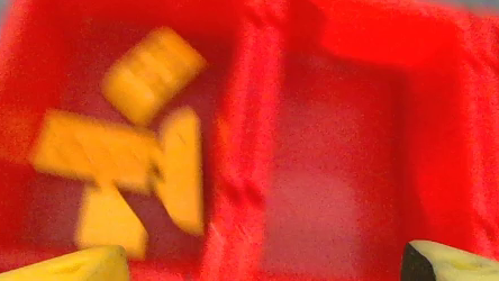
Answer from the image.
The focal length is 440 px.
To move the yellow lego located at <161, 66> away from the middle of the image, do I slide it right or left?
Options: left | right
left
To keep a napkin apart from the yellow lego located at <161, 66>, which side of the photo, right or left, should it be placed on?
Options: right | left
right
